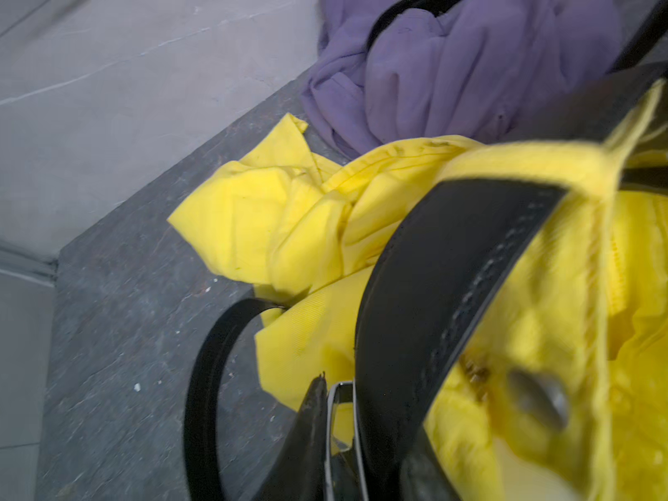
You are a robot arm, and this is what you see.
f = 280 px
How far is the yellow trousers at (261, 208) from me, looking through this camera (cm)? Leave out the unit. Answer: 33.7
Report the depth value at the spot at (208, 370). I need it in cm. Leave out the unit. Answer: 33.2
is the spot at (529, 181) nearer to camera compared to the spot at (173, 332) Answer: yes
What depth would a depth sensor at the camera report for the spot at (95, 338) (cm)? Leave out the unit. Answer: 42.9
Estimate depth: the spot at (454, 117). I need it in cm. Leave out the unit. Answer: 25.1
